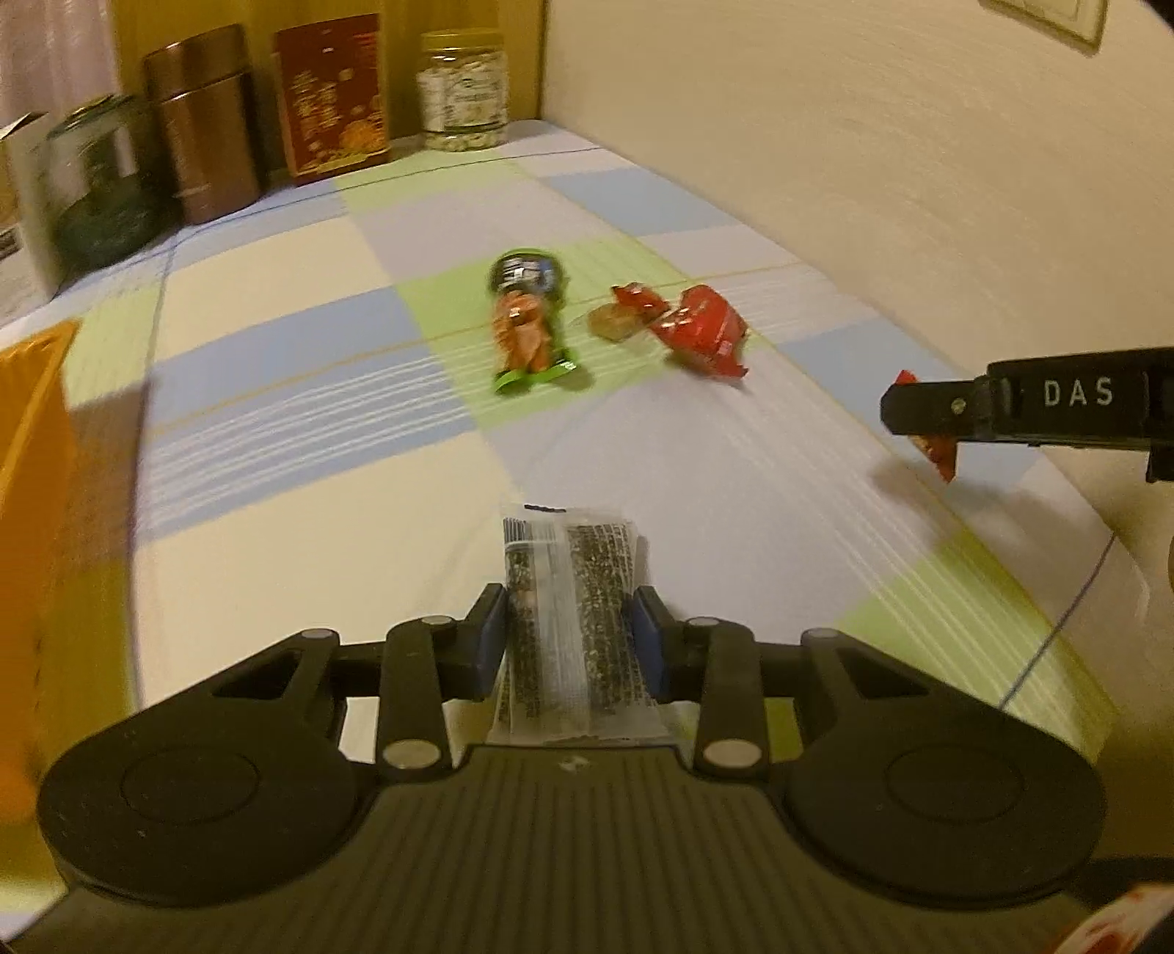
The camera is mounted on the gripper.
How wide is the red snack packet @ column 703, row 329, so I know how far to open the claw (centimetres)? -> 4.6 cm
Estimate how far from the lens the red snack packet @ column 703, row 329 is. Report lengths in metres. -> 0.251 m
